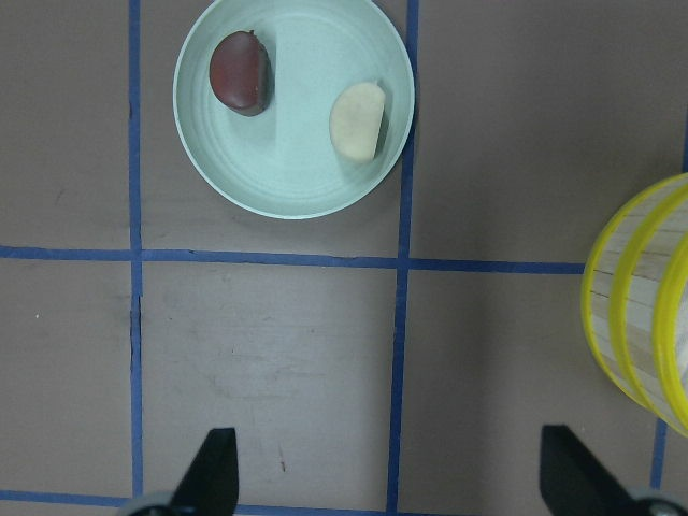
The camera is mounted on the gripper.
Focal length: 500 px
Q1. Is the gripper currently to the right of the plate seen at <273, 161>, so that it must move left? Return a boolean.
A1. True

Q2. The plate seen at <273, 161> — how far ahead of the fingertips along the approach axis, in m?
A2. 0.287

